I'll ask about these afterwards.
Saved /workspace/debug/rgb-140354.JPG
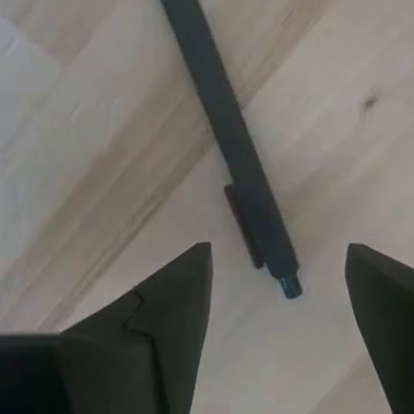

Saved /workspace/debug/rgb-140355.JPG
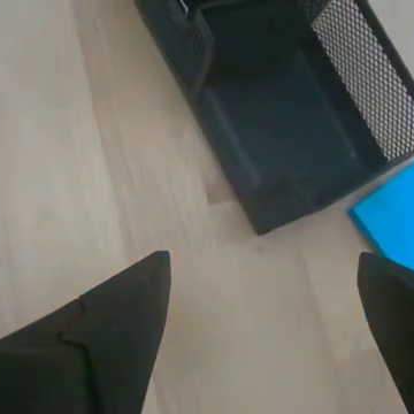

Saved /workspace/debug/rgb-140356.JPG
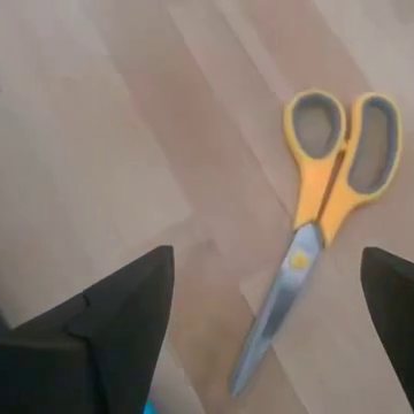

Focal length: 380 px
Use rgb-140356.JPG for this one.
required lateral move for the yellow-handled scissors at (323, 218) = Right
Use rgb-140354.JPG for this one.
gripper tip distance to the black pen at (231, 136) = 1.6in
